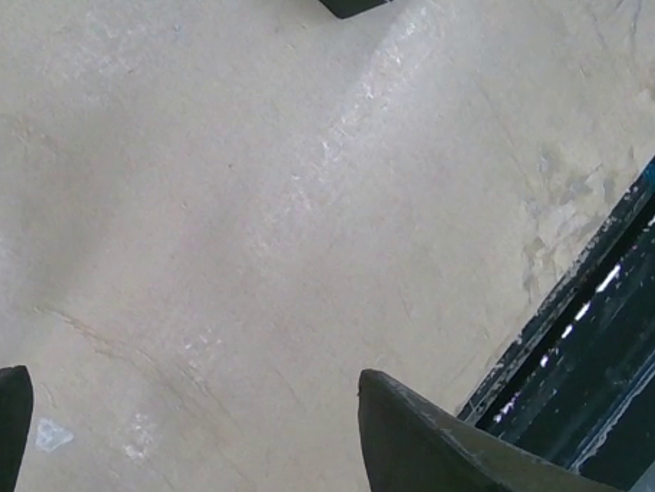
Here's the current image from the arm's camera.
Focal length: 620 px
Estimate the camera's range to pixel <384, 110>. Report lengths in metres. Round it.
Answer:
~0.30 m
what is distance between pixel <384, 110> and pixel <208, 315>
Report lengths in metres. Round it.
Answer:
~0.13 m
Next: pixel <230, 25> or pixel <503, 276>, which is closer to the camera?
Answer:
Pixel <230, 25>
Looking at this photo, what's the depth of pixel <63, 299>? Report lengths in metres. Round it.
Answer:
~0.26 m
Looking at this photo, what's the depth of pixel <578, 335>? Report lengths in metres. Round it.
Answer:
~0.37 m
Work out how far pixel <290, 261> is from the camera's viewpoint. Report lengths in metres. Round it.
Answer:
~0.30 m
